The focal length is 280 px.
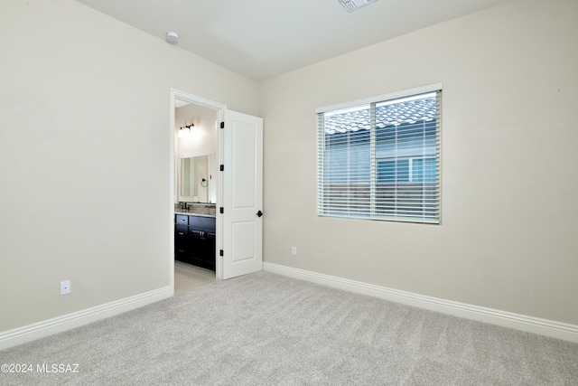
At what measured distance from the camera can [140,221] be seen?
2865mm

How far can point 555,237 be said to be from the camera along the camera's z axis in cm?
226

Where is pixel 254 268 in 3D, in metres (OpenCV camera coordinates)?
(-0.50, 1.08, 3.98)

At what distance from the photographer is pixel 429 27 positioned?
9.14 feet

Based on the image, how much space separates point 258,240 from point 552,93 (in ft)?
11.5

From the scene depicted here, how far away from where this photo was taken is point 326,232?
351 cm

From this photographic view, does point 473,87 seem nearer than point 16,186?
No

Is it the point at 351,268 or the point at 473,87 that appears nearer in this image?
the point at 473,87

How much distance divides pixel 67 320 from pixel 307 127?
319 centimetres

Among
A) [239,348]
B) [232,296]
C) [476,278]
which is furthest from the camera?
[232,296]

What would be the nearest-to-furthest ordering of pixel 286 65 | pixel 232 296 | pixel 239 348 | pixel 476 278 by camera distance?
1. pixel 239 348
2. pixel 476 278
3. pixel 232 296
4. pixel 286 65

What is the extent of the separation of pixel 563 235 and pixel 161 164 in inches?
149

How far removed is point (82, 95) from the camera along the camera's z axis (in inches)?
96.8

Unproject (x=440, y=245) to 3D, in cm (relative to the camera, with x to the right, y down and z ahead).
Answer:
(150, 52, 274)

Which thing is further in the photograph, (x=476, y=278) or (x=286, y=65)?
(x=286, y=65)

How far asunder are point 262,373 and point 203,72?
10.8 ft

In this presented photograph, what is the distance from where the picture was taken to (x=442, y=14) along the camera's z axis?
2592 mm

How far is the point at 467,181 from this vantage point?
2.61 m

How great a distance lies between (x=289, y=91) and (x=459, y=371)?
137 inches

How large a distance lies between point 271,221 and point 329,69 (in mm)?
2189

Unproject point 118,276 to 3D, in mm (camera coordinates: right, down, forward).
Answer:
(-1660, 810, 2693)

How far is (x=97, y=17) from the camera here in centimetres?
255

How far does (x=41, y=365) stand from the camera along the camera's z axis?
6.06ft
